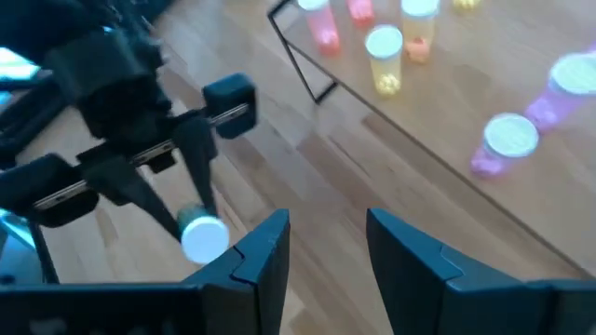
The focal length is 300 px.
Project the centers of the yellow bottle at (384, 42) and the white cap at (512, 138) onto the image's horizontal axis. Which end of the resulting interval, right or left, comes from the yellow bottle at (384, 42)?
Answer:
Left
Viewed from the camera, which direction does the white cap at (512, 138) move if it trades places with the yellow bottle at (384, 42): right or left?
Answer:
Left
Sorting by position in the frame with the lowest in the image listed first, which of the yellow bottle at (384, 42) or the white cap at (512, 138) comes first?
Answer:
The white cap
